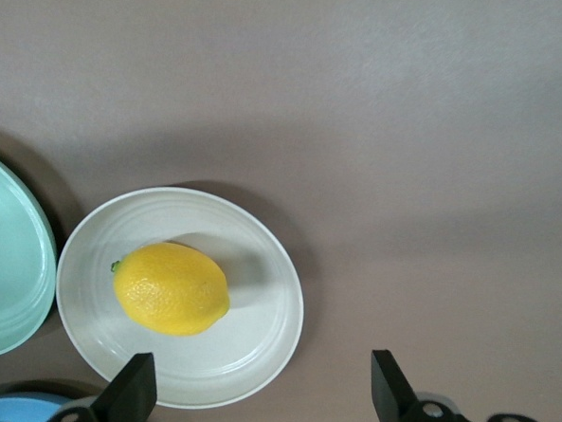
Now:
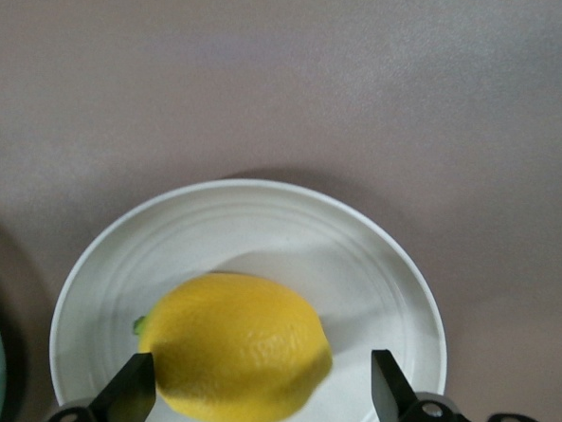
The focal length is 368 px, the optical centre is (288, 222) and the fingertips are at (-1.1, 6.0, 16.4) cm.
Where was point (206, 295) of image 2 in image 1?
[158, 256]
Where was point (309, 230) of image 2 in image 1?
[235, 226]
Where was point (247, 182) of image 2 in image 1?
[196, 192]
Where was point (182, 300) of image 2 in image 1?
[144, 256]
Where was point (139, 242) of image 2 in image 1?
[125, 213]
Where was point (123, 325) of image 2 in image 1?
[106, 262]
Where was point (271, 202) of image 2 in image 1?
[213, 205]
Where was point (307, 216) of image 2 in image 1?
[235, 218]
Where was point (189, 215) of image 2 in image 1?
[159, 202]
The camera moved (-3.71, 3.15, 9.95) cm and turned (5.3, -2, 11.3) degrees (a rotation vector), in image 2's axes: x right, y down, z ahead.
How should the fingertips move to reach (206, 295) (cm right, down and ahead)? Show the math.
Match in image 1: (158, 256)
Lens distortion: small
Corrected for the turn = (158, 256) rotated by (-5.3, 2, -11.3) degrees = (183, 314)
Parallax in x = 183 - 206 = -23 px
Pixels from centre = 183 - 288 = -105 px
Depth = (focal length × move right - pixels from centre × move ahead) / parallax = (368 × (-3.71) - (-105) × 9.95) / (-23) = (-1365.28 - (-1044.75)) / (-23) = -320.53 / (-23) = 13.9 cm
Right of the camera = (x - centre x) × depth / focal length = (206 - 288) × 13.9 / 368 = -3.1 cm
Down from the camera = (y - centre y) × depth / focal length = (295 - 222) × 13.9 / 368 = 2.8 cm
From the fingertips = (right, down, depth) - fingertips = (-3.1, 2.8, 13.9) - (-1.1, 6.0, 16.4) = (-2.0, -3.2, -2.5) cm
Would the fingertips close on that exact spot? no
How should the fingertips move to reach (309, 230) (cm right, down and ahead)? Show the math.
Match in image 1: (235, 226)
Lens distortion: small
Corrected for the turn = (235, 226) rotated by (-5.3, 2, -11.3) degrees = (253, 269)
Parallax in x = 253 - 309 = -56 px
Pixels from centre = 253 - 288 = -35 px
Depth = (focal length × move right - pixels from centre × move ahead) / parallax = (368 × (-3.71) - (-35) × 9.95) / (-56) = (-1365.28 - (-348.25)) / (-56) = -1017.03 / (-56) = 18.2 cm
Right of the camera = (x - centre x) × depth / focal length = (309 - 288) × 18.2 / 368 = 1.0 cm
Down from the camera = (y - centre y) × depth / focal length = (230 - 222) × 18.2 / 368 = 0.4 cm
From the fingertips = (right, down, depth) - fingertips = (1.0, 0.4, 18.2) - (-1.1, 6.0, 16.4) = (2.1, -5.6, 1.8) cm
Would the fingertips close on that exact spot? no
